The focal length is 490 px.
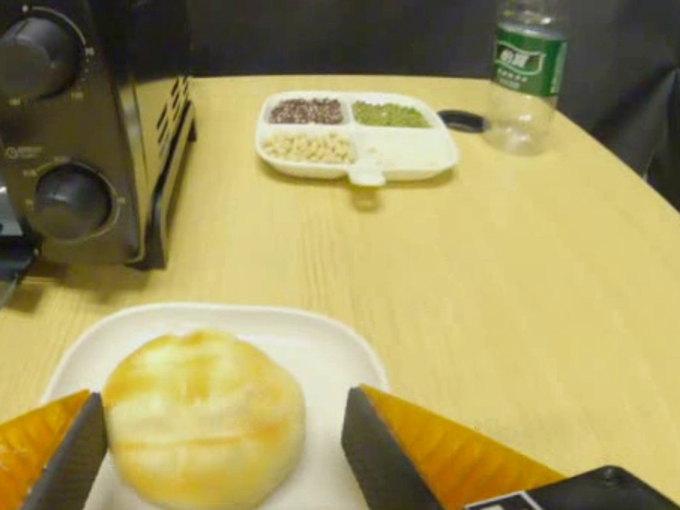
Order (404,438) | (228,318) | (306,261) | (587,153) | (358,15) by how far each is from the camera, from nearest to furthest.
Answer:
1. (404,438)
2. (228,318)
3. (306,261)
4. (587,153)
5. (358,15)

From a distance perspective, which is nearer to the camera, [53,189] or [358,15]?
[53,189]

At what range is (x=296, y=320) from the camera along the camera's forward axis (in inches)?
8.88

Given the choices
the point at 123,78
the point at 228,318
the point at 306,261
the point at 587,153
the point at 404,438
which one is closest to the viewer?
the point at 404,438

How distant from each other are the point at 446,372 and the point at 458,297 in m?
0.058

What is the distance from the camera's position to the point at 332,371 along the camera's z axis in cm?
21.0

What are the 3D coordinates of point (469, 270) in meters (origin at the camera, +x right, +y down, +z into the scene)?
(0.079, 0.012, 0.284)

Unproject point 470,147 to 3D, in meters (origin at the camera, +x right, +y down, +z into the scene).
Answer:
(0.123, -0.105, 0.418)

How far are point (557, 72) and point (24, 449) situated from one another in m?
0.447

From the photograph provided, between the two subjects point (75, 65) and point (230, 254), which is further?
point (230, 254)

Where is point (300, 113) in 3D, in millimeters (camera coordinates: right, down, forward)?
(-33, -151, 435)

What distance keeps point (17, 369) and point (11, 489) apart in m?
0.141

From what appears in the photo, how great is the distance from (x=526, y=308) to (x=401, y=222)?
107 millimetres

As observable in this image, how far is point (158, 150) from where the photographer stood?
0.798 feet

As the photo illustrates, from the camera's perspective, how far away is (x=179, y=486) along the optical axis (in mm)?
125

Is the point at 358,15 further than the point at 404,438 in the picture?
Yes

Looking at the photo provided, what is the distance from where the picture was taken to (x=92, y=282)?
0.816 ft

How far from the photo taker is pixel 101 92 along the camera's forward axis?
162 millimetres

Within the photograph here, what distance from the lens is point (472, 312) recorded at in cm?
25.5

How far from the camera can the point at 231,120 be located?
437 millimetres

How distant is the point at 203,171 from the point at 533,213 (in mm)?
257

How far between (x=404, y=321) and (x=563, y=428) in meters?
0.106

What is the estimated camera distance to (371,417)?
0.139 metres
